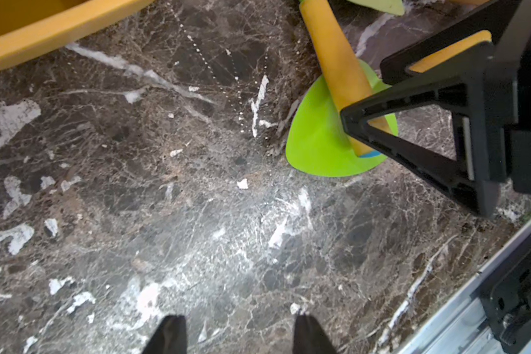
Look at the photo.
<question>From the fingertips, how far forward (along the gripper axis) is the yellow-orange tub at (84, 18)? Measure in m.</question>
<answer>about 0.065 m</answer>
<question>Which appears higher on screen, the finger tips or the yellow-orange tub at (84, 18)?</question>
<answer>the yellow-orange tub at (84, 18)</answer>
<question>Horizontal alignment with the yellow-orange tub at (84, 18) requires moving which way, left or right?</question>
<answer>left</answer>
